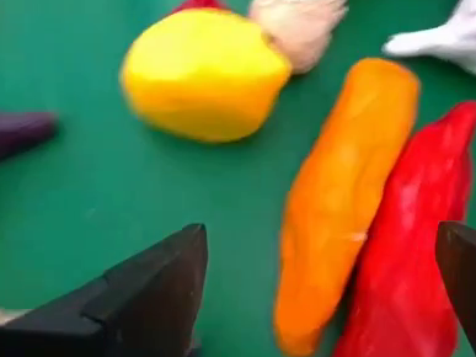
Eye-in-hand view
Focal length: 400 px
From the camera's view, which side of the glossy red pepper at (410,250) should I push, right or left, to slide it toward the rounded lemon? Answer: right
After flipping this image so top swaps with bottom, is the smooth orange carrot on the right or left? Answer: right
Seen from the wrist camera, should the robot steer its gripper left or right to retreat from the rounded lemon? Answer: right
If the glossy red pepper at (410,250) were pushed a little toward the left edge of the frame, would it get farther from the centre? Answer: no
